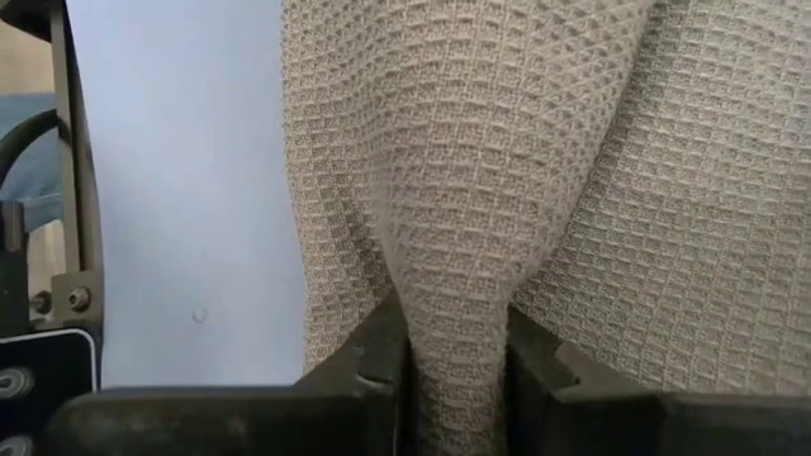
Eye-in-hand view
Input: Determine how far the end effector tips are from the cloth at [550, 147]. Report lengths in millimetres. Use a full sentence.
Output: The Euclidean distance from the gripper fingertips to the cloth at [550, 147] is 48mm.
